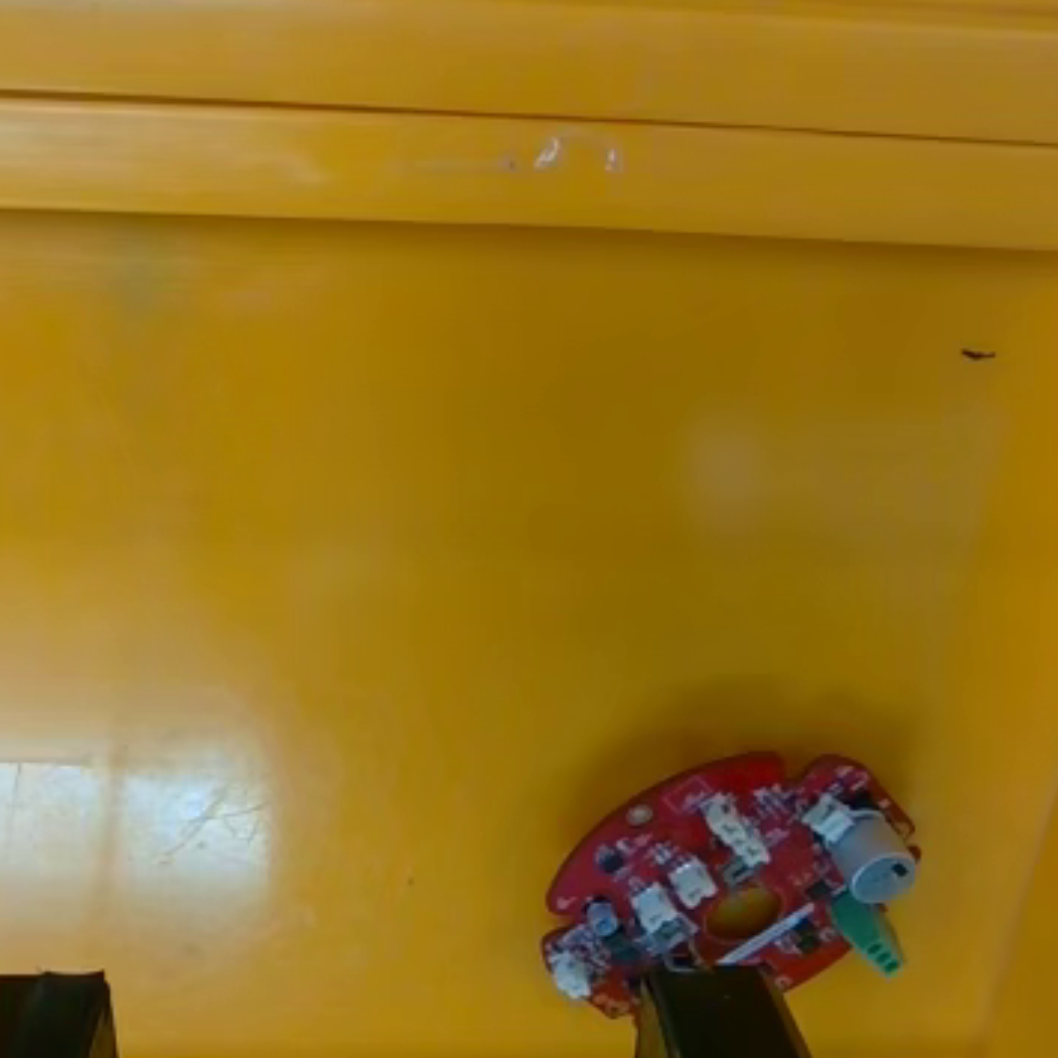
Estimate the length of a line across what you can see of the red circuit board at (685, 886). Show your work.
Actual size ~ 8.9 cm
Edges: (546, 911), (917, 847)
Size in pixels = sqrt((917 - 546)**2 + (911 - 847)**2) = 376 px
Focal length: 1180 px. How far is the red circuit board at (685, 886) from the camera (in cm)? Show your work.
Depth = focal length * actual size / size in pixels = 1180 * 8.9 / 376 = 27.9 cm
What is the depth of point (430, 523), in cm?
25.5
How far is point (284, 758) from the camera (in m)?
0.275
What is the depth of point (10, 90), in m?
0.161
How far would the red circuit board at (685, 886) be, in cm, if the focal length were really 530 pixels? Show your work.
Depth = focal length * actual size / size in pixels = 530 * 8.9 / 376 = 12.5 cm
